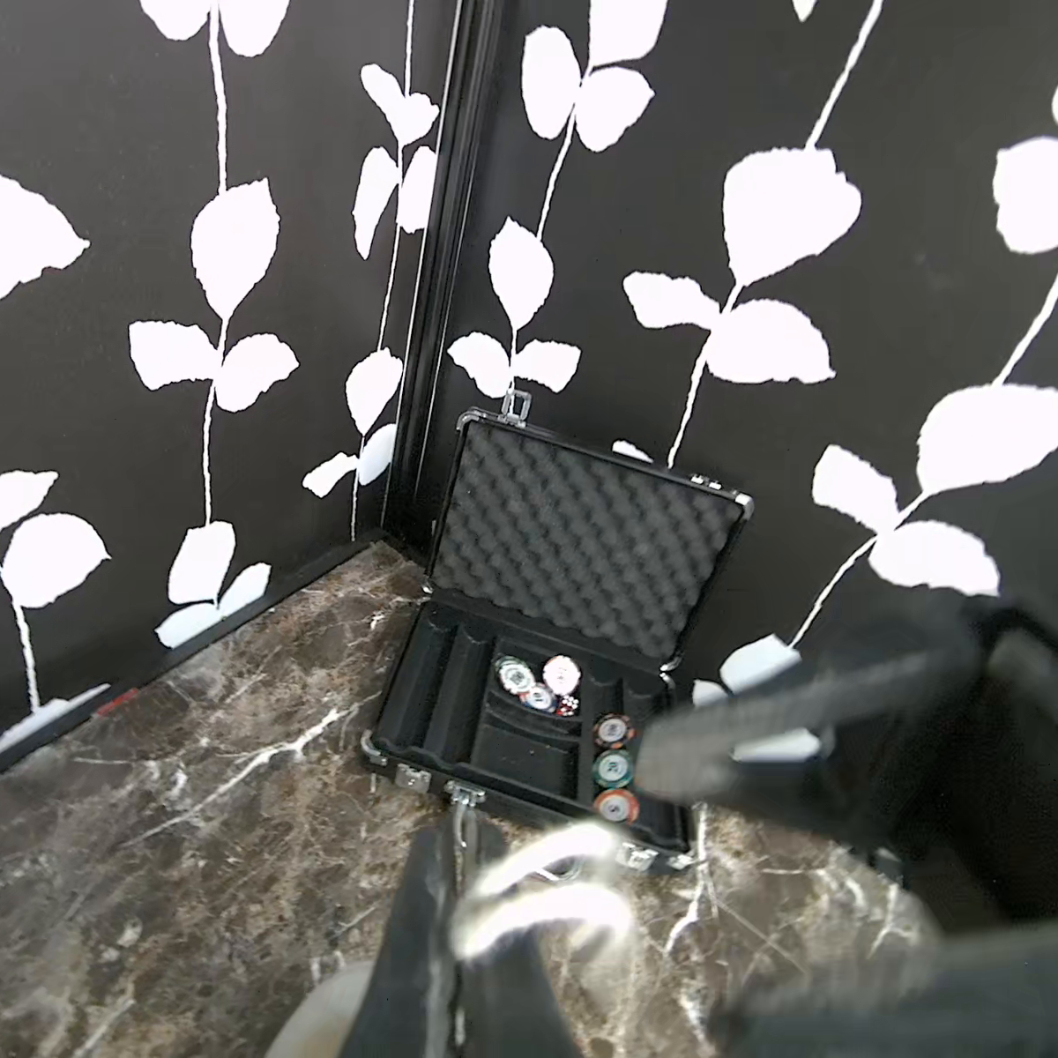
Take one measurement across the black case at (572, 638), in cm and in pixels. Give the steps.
True size ≈ 28.9 cm
Opposite edges: (429, 593), (671, 669)
Size in the image = √((671 - 429)² + (669 - 593)²) = 254 px
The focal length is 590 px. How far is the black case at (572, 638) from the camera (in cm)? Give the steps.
Depth = focal length · true size / size in the image = 590 · 28.9 / 254 = 67.1 cm
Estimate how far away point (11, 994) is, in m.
0.371
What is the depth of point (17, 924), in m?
0.400
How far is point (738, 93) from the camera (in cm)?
49.6
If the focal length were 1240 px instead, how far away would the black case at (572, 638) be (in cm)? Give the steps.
Depth = focal length · true size / size in the image = 1240 · 28.9 / 254 = 141.1 cm
